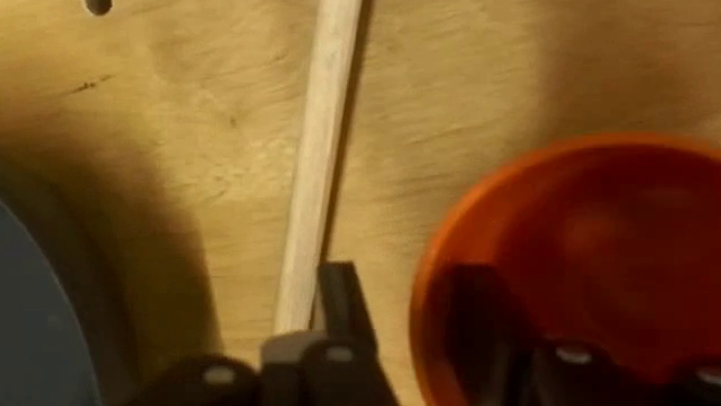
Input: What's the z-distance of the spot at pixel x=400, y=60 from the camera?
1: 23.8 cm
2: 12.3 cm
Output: 1
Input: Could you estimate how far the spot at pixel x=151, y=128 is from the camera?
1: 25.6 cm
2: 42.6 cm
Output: 1
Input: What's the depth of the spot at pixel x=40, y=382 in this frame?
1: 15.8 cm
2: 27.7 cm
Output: 2
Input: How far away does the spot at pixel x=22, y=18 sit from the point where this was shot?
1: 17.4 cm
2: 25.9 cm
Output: 2
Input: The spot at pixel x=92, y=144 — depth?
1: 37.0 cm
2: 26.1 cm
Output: 2
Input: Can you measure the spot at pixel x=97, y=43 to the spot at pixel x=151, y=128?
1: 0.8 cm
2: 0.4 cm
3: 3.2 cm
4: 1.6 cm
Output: 3
